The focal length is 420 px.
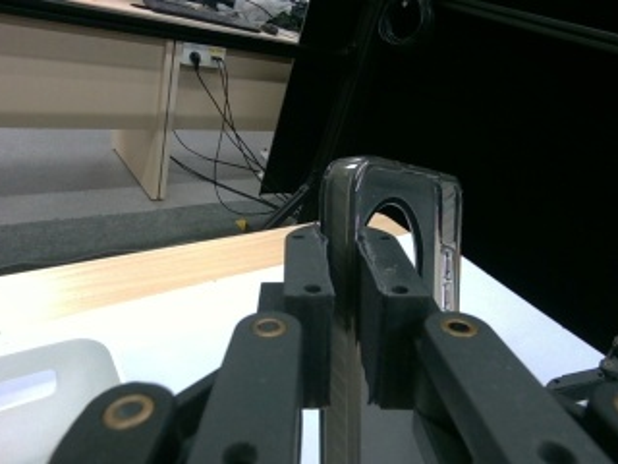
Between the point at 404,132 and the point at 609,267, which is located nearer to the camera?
the point at 609,267

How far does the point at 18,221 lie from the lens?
57.71 inches

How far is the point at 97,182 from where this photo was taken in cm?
180.4

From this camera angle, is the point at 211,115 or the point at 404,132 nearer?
the point at 404,132

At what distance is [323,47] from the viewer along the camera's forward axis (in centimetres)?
137.4

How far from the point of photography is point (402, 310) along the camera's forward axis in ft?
0.266

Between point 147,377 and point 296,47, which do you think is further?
point 296,47

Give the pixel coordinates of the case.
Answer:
(396, 205)

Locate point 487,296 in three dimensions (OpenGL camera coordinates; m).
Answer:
(0.248, -0.090, -0.583)

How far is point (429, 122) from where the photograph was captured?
4.225 ft

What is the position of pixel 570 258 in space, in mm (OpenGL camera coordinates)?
(658, -65, -1055)

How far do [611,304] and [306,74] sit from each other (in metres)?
1.104

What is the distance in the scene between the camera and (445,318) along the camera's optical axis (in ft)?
0.254

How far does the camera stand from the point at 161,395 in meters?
0.060

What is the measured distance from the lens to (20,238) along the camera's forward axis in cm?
139.8

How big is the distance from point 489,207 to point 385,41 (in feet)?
1.966

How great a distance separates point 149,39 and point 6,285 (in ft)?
4.135

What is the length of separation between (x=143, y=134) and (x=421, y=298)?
1863 mm
